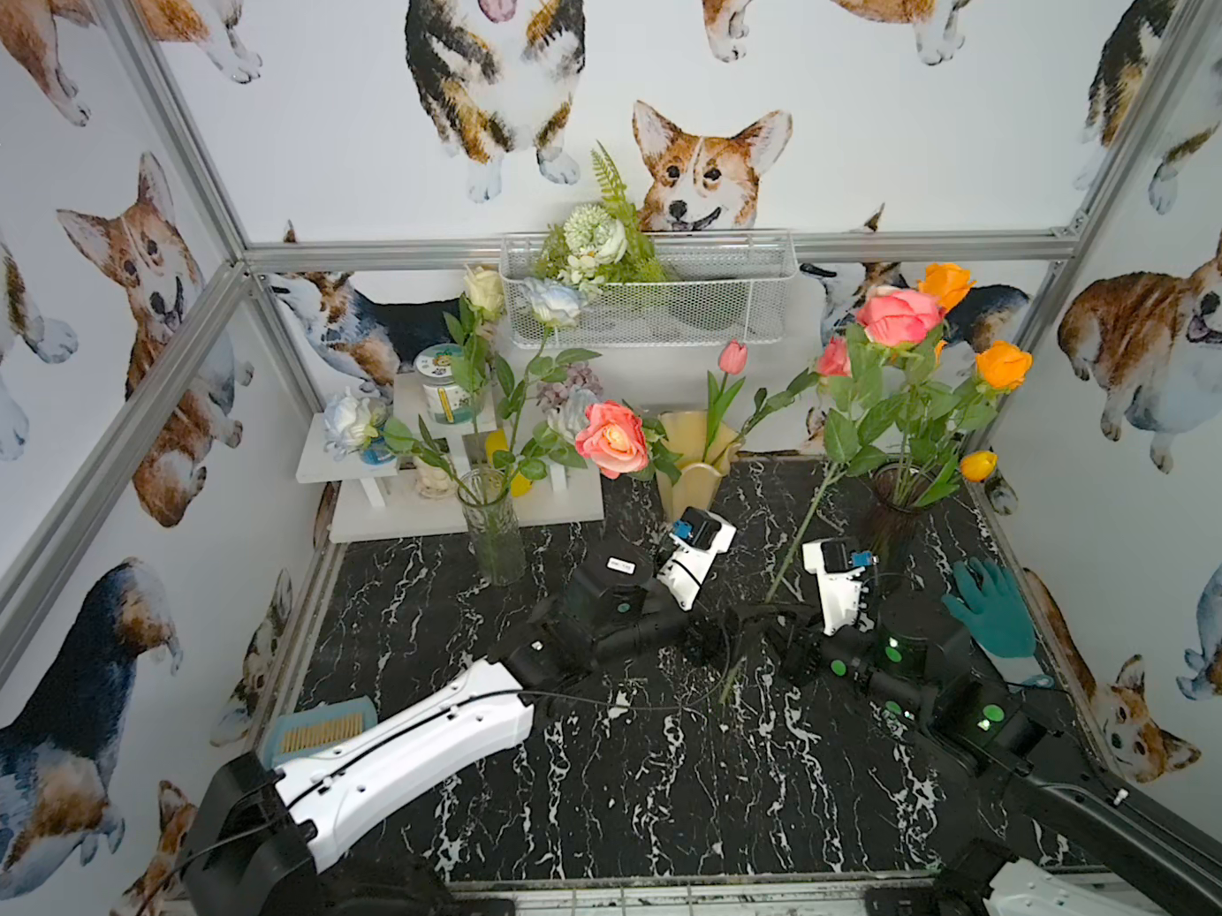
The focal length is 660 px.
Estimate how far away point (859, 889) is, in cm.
78.8
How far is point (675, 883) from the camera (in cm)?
80.3
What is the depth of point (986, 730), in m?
0.542
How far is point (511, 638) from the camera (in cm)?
56.8
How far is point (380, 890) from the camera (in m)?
0.568
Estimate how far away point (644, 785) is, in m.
0.864
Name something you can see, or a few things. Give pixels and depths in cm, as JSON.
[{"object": "pink tulip", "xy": [732, 358], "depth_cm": 90.5}, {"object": "orange tulip", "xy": [976, 467], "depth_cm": 80.7}, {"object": "clear jar green lid", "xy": [444, 397], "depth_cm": 93.4}, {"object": "white tiered shelf", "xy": [444, 455], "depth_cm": 109.7}, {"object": "clear ribbed glass vase", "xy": [500, 553], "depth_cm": 101.1}, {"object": "green fern white flower bouquet", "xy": [603, 243], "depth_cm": 78.9}]
